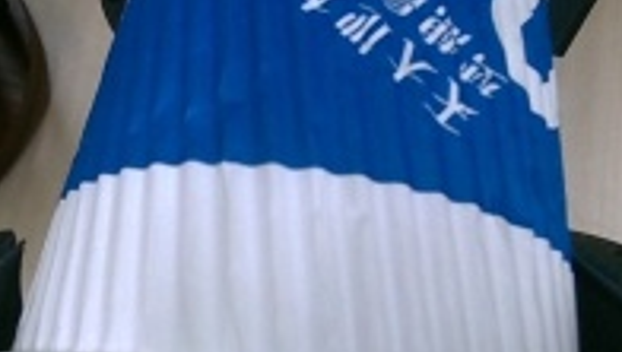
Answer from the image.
Of the surface at 84,68 and the surface at 404,169, the one farther from the camera is the surface at 84,68.
From where the picture was taken, the surface at 436,340 is about 6.1 cm away.
Along the camera's viewing axis, the surface at 179,131 is 6.5 cm out.
The distance between the lens and the surface at 230,68 is 6.6 cm.
The range from the camera to the surface at 423,163 is 6.6 cm.
The distance from the camera to the surface at 7,198 comes out to 18.5 cm.
The actual distance between the surface at 230,68 and the surface at 7,198 is close to 14.2 cm.
The distance of the surface at 84,68 from the surface at 179,131 is about 15.0 cm.
